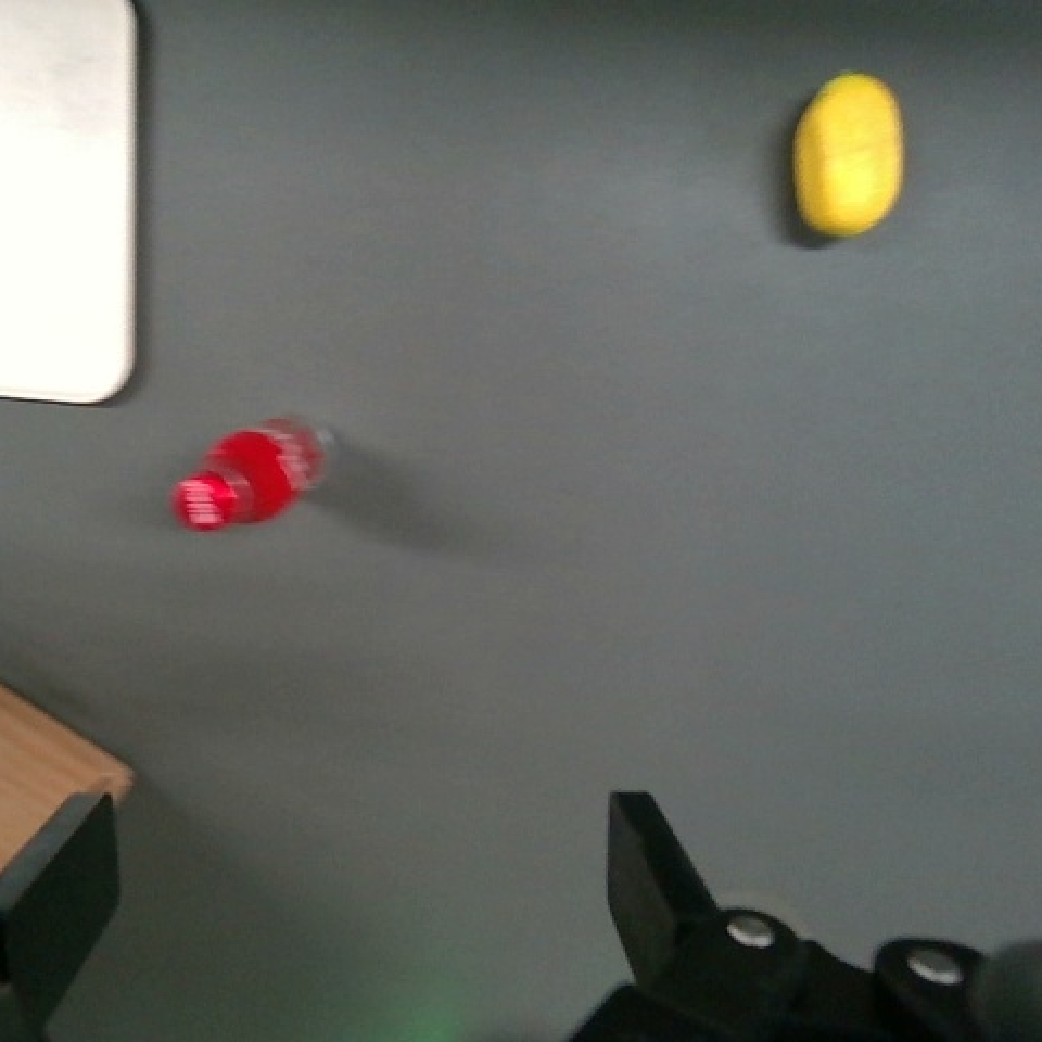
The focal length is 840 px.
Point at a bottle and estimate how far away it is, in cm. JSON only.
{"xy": [248, 478], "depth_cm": 41.6}
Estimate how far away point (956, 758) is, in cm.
57.2
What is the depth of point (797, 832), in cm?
59.1
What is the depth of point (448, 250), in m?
0.525
